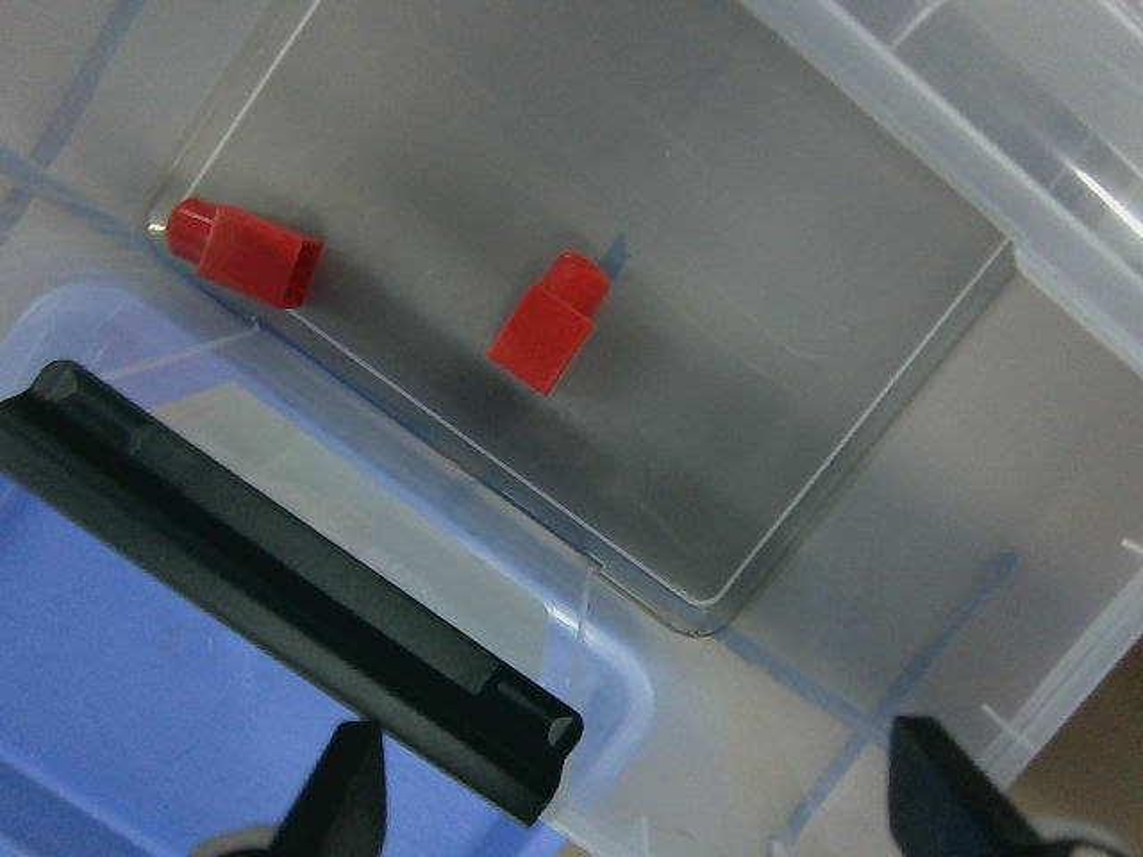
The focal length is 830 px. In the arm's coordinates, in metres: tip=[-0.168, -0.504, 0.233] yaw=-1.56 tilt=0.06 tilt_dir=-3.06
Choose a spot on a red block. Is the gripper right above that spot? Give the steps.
Red block: pixel (538, 343)
Spot straight below the gripper: (600, 474)
Gap right in the image ≈ -0.027 m
Gap up in the image ≈ 0.064 m
Image right, in the arm's axes = (cos(yaw), sin(yaw)) = (cos(-1.56), sin(-1.56)) = (0.011, -1.000)
Image up, in the arm's axes = (-sin(yaw), cos(yaw)) = (1.000, 0.011)
Move = gap right × image right + gap up × image up = -0.027 × (0.011, -1.000) + 0.064 × (1.000, 0.011) = (0.064, 0.028) m
New position = tip + move = (-0.168, -0.504) + (0.064, 0.028) = (-0.104, -0.476) m
Distance to move = √(0.064² + 0.028²) = 0.070 m
Lined up (within 0.02 m)? 0.070 ≥ 0.02, so no
